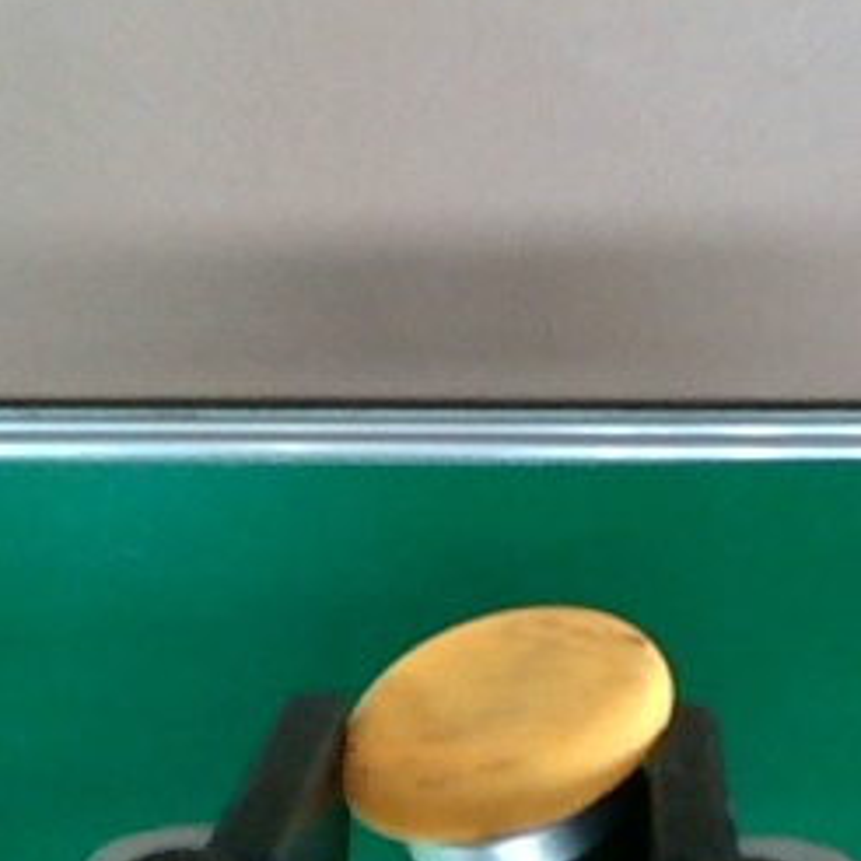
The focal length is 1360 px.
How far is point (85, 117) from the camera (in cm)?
30.4
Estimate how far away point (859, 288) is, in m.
0.294
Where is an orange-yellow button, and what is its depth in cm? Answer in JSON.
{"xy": [519, 715], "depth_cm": 14.3}
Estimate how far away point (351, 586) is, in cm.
24.3
